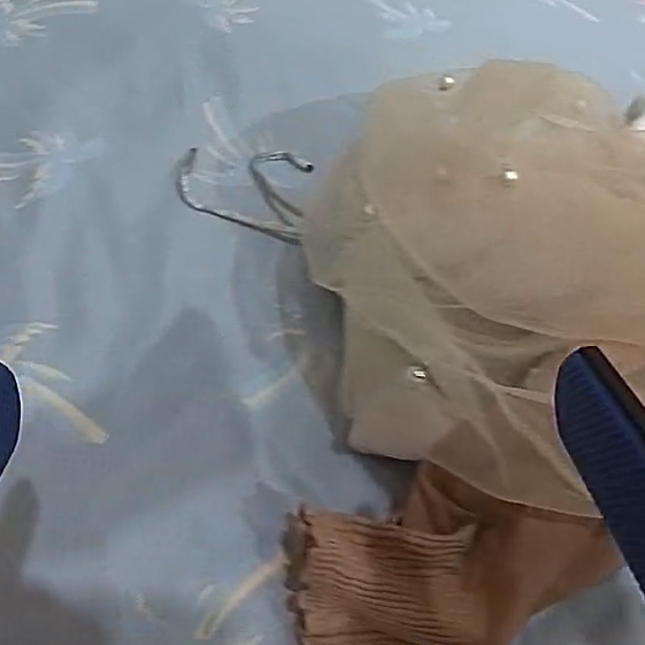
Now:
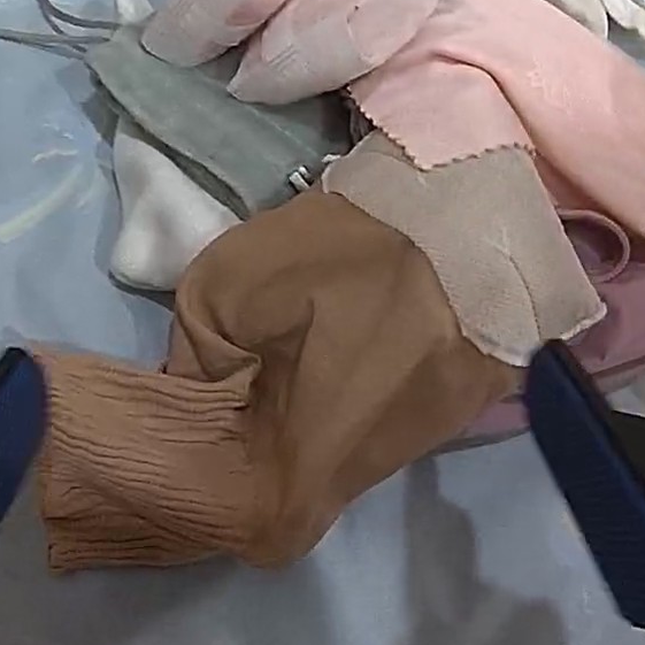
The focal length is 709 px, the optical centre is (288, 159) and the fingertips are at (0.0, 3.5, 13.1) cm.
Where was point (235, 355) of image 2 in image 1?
[461, 515]
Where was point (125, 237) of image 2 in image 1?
[366, 413]
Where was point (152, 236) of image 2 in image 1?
[390, 413]
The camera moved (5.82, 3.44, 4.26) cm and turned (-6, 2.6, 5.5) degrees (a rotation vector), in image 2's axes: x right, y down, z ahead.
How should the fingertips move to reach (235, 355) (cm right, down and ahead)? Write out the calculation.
Match in image 1: (461, 515)
Lens distortion: too large to triangulate
Estimated depth ≈ 13.8 cm
Right of the camera = (x - centre x) · depth / focal length = (235 - 288) · 13.8 / 709 = -1.0 cm
Down from the camera = (y - centre y) · depth / focal length = (355 - 159) · 13.8 / 709 = 3.8 cm
From the fingertips = (right, down, depth) - fingertips = (-1.0, 3.8, 13.8) - (0.0, 3.5, 13.1) = (-1.0, 0.3, 0.7) cm
Is that point where the fingertips would close? maybe
